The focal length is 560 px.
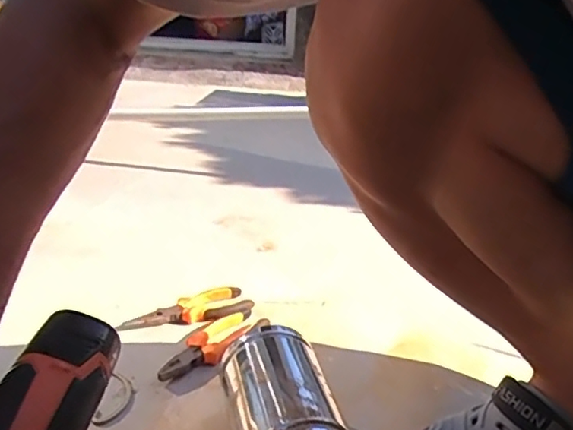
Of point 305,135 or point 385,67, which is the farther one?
point 305,135

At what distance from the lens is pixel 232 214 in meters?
1.068

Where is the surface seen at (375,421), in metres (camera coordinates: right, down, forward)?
(0.089, 0.205, 0.554)

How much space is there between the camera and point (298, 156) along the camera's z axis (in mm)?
1429

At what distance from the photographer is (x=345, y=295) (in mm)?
888

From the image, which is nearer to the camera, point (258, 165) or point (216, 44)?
point (258, 165)

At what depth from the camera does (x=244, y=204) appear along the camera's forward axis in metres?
1.126

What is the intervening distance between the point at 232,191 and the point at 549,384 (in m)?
0.850

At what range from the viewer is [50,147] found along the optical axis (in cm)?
31.6

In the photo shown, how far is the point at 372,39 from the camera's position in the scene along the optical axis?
0.224 meters

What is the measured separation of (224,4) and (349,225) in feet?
2.424

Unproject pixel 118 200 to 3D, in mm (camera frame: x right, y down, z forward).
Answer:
(-306, -27, 1017)

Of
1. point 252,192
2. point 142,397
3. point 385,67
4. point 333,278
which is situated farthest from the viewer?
point 252,192

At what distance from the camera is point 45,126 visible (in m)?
0.311

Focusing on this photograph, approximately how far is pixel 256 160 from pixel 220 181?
0.627 ft

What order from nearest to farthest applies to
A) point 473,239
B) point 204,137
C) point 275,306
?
1. point 473,239
2. point 275,306
3. point 204,137

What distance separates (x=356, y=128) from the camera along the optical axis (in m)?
0.248

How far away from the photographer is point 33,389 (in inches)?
11.15

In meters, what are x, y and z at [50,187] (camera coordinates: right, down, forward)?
(-0.136, -0.016, 0.321)

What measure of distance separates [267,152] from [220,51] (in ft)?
4.287

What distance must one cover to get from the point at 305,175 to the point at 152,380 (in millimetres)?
887

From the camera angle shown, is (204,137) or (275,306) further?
(204,137)

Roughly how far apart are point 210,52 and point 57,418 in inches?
94.30
